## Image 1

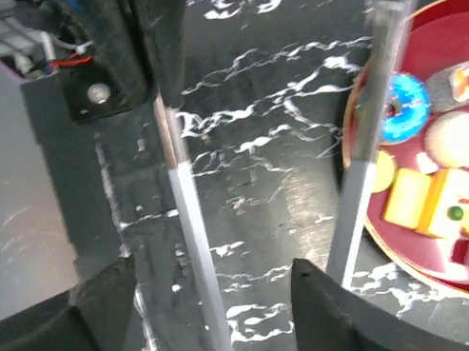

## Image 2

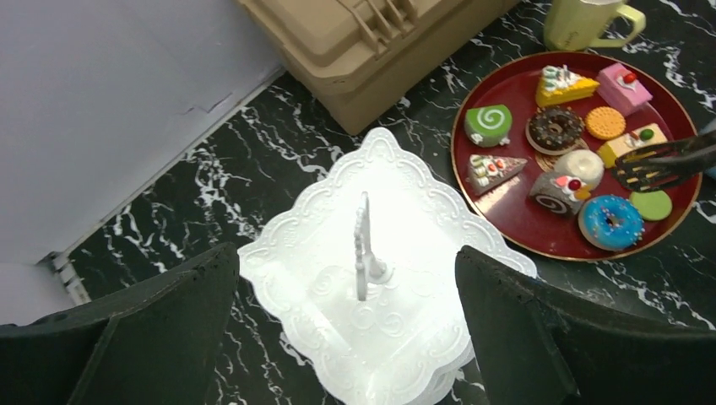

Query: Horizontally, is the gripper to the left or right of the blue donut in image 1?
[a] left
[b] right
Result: a
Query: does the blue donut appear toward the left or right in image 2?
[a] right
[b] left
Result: a
